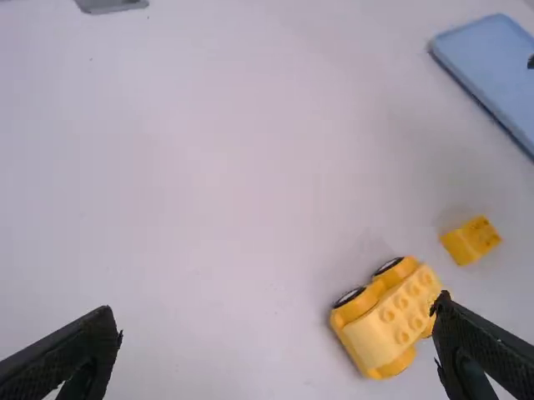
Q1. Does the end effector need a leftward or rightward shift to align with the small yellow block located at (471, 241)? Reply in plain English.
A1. The lateral correction needed for the small yellow block located at (471, 241) is to the right.

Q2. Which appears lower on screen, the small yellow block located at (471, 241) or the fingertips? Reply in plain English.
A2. In the picture, the fingertips appear lower than the small yellow block located at (471, 241).

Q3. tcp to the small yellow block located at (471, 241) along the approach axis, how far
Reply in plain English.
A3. The small yellow block located at (471, 241) lies ahead of the gripper tips, along the gripper axis, by 182 millimeters.

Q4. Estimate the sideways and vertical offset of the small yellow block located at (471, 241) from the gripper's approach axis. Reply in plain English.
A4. Aligning the claw with the small yellow block located at (471, 241) in the gripper's own frame takes 182 millimeters to the right and 90 millimeters down.

